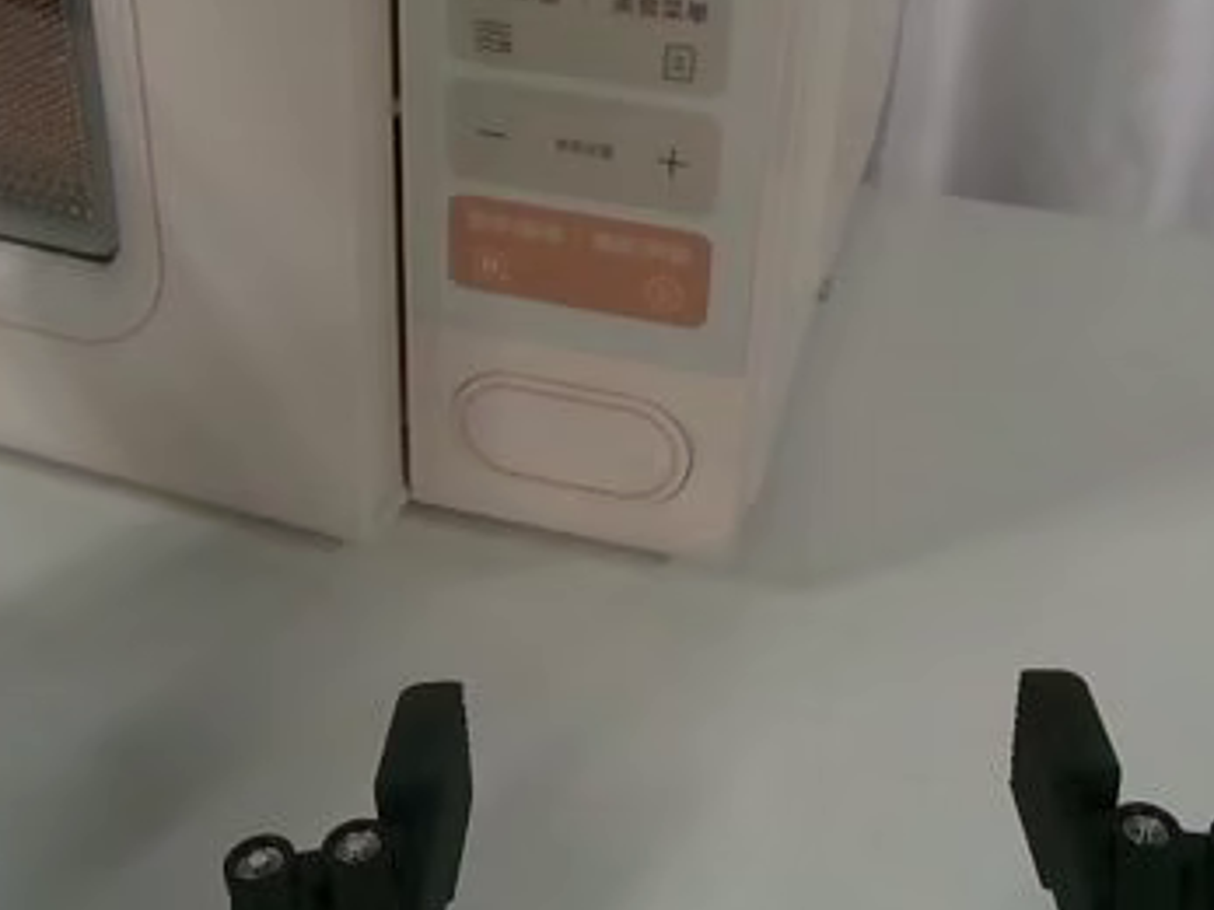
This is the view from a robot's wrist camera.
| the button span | 6 cm. |
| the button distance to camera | 32 cm. |
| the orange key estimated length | 6 cm. |
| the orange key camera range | 30 cm. |
